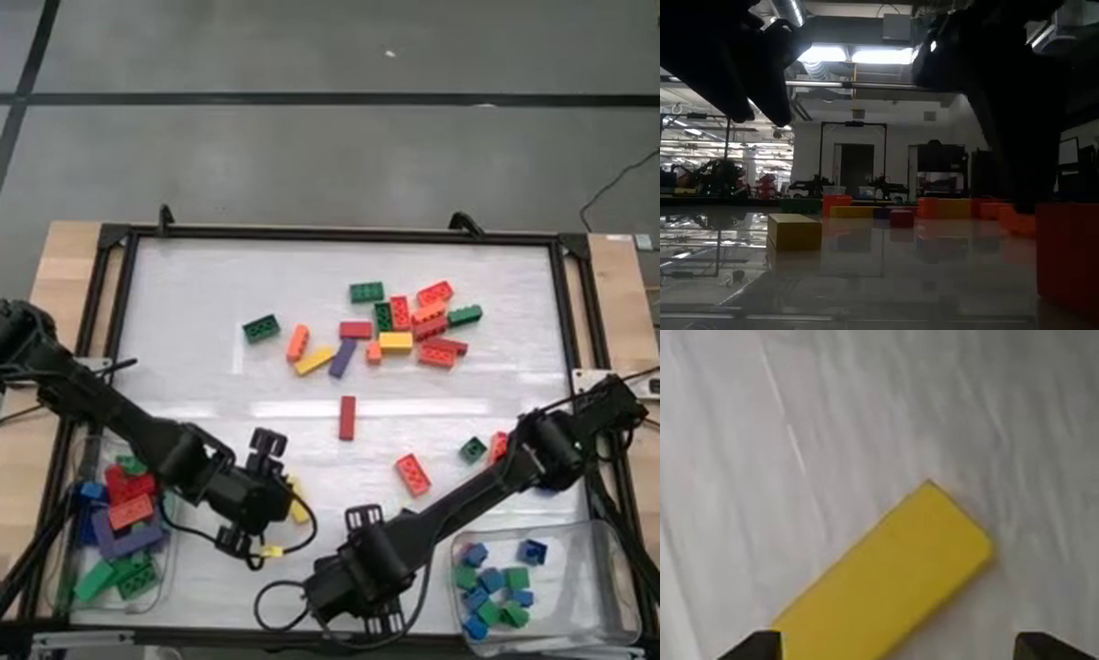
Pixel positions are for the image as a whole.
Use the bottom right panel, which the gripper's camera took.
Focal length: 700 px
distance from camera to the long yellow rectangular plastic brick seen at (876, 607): 6.9 in
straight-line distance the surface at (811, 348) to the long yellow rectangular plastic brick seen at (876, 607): 3.2 in
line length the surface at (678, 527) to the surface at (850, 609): 2.4 in
